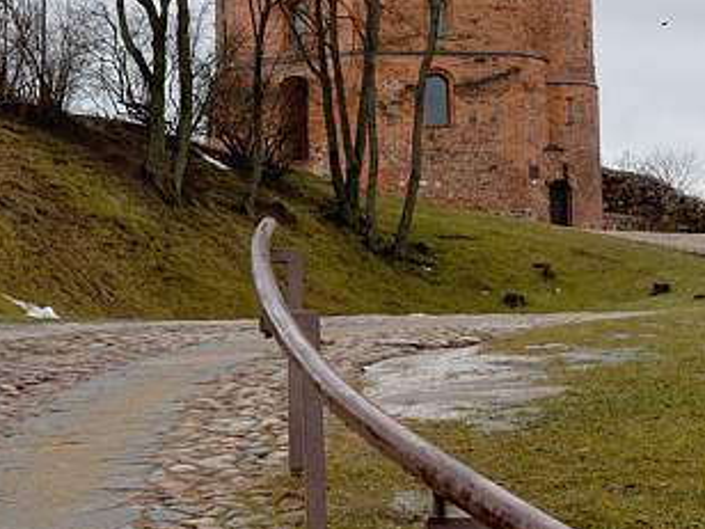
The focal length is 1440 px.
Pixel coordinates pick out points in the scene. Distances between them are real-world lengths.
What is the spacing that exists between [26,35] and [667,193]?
1052 inches

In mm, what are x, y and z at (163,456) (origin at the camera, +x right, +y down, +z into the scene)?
(-990, 997, 7592)

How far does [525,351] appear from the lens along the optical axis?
11.0 m

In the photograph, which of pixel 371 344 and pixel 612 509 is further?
pixel 371 344

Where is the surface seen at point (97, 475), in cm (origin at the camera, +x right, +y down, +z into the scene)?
(-125, 102, 710)

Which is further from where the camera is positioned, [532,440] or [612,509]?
[532,440]

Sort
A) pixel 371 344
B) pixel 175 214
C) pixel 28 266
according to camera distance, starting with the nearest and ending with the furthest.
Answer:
pixel 371 344, pixel 28 266, pixel 175 214

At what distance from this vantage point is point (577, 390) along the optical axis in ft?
28.6

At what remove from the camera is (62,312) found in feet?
86.7

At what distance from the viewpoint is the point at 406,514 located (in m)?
6.18

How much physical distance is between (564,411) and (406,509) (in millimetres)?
2098

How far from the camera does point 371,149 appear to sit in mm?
35882

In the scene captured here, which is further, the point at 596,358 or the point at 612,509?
the point at 596,358

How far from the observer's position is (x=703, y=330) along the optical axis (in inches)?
435

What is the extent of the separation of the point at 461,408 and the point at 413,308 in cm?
2395

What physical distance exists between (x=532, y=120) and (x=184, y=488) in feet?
136

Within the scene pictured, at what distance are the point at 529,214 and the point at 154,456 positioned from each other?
4018cm

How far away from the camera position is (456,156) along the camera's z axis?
46614 millimetres

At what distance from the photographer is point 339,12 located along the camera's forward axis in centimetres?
4421

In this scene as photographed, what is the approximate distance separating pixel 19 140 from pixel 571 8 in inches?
899

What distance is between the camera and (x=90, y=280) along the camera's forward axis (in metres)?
28.5

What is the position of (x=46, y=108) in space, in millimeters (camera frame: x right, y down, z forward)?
(-7614, -3867, 35322)

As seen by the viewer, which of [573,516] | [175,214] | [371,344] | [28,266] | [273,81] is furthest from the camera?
[273,81]
